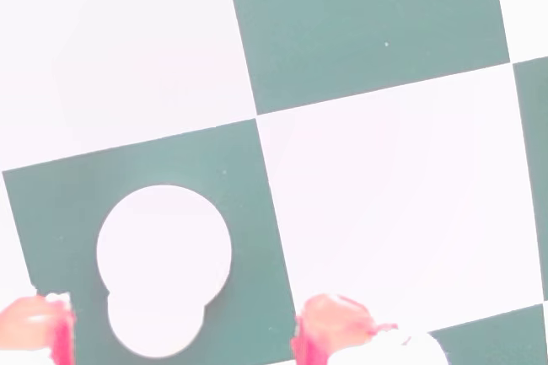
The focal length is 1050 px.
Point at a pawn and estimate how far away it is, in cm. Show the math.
Location: (163, 264)
Opposite edges: (98, 271), (230, 271)
Size in pixels = 230 − 98 = 132 px
True size ≈ 1.9 cm
Depth = focal length × true size / size in pixels = 1050 × 1.9 / 132 = 15.1 cm
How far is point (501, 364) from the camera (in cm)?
15.1
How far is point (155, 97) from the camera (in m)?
0.145
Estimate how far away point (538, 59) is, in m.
0.143
